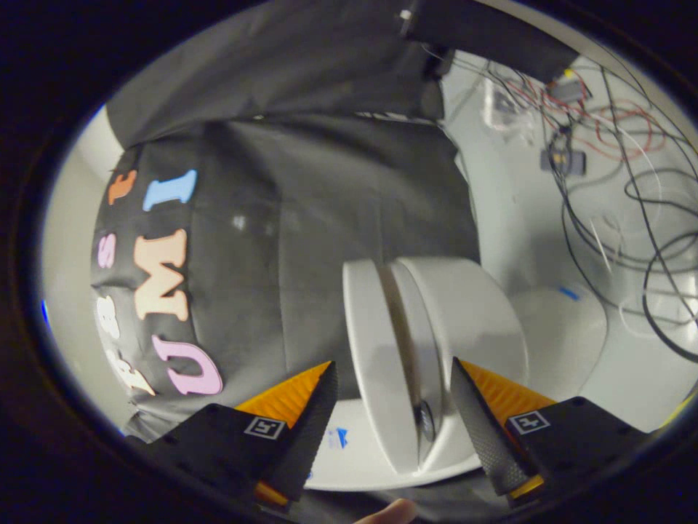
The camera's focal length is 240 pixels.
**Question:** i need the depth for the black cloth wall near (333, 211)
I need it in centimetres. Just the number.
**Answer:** 77.6

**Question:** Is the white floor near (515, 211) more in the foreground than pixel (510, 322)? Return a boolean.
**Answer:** false

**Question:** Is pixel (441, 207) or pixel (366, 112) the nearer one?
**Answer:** pixel (441, 207)

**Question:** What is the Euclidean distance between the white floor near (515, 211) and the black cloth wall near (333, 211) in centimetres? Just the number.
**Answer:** 55.3

